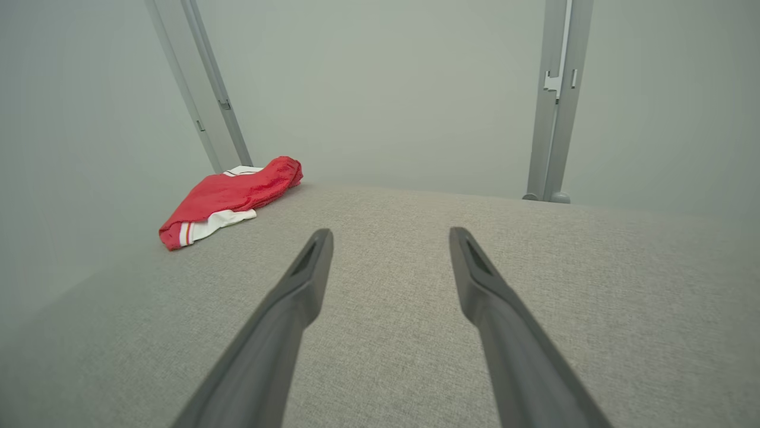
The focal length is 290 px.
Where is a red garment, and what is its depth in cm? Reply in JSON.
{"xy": [241, 192], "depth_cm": 49.4}
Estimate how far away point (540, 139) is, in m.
0.577
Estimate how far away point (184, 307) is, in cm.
30.4
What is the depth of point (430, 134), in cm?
67.8
